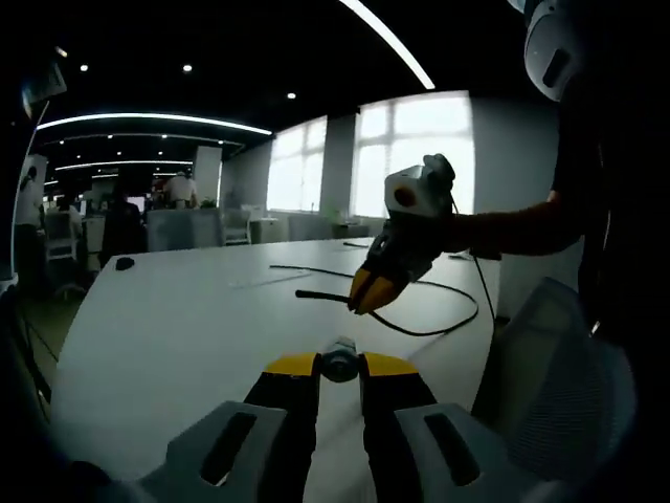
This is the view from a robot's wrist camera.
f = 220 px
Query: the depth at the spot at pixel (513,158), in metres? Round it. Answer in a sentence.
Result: I'd estimate 1.7 m.
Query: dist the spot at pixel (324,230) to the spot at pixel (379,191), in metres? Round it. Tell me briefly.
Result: Looks like 0.9 m.
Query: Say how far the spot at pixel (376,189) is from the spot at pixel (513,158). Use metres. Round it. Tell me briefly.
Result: roughly 1.9 m
